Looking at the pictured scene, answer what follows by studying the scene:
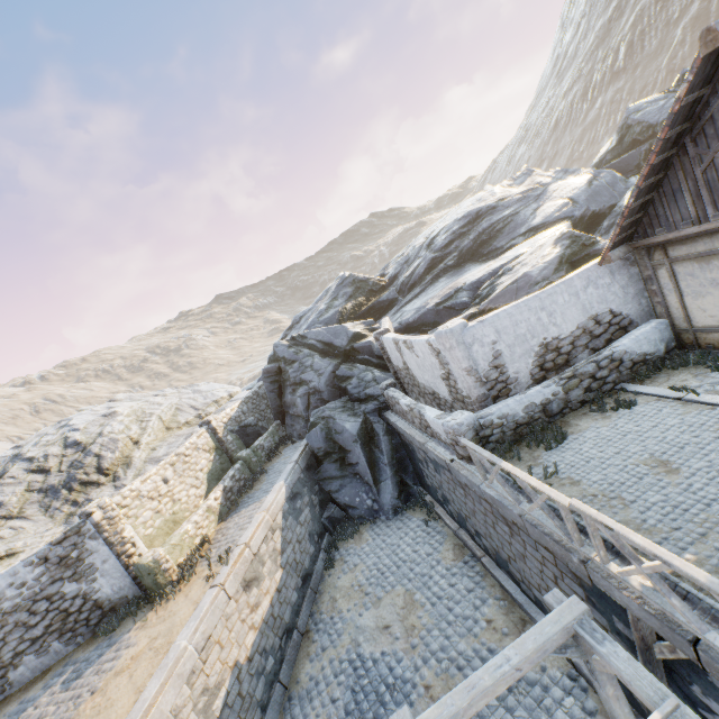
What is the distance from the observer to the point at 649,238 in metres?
7.92

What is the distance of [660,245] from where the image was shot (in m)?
8.07

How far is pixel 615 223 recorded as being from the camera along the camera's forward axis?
17.4 meters

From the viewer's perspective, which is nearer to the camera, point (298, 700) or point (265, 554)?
point (298, 700)

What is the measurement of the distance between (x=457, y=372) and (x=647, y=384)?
4.34m

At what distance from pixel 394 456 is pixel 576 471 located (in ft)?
28.1

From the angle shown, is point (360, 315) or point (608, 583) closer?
point (608, 583)

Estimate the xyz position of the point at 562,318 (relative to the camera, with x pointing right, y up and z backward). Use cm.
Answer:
(513, 104, -910)

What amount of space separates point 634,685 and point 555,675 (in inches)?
156

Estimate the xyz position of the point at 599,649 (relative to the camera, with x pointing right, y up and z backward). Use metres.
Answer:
(3.03, -3.67, -4.54)

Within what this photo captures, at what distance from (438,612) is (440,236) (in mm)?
21320

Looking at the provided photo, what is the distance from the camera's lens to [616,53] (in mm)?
74688

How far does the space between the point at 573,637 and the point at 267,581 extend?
8.62 metres

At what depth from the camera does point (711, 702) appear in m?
4.31

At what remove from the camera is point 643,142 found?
21.6m

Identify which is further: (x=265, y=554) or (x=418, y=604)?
(x=265, y=554)

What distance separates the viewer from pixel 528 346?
9.15m

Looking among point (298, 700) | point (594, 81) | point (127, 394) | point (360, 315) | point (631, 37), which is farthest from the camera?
point (594, 81)

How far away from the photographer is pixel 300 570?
12383mm

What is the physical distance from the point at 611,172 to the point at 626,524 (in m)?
20.9

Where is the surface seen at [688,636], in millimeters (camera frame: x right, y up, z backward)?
(3688, -3108, -4035)

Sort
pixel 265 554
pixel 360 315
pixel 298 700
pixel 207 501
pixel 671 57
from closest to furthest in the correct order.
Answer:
pixel 298 700
pixel 265 554
pixel 207 501
pixel 360 315
pixel 671 57

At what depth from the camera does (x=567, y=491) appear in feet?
22.1
